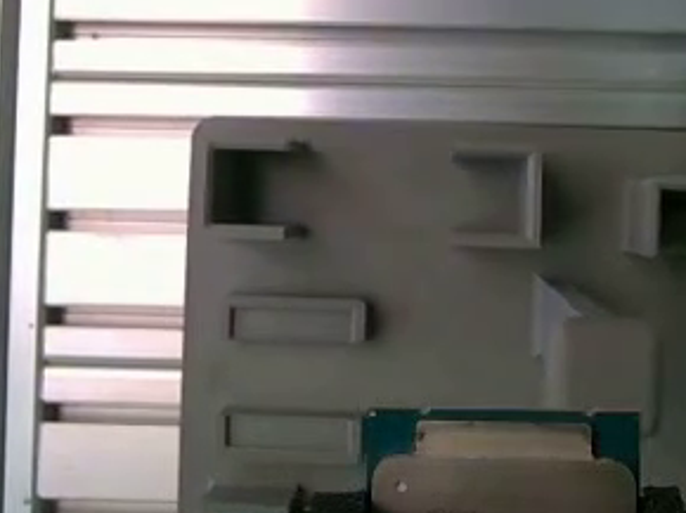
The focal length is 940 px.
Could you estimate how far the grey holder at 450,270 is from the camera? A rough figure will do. 38 cm
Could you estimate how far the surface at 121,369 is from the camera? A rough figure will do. 41 cm
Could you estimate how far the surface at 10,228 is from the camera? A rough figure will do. 41 cm
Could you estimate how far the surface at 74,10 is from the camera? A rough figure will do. 40 cm
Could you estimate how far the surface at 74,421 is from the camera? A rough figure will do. 41 cm
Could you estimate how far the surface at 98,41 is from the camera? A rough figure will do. 40 cm
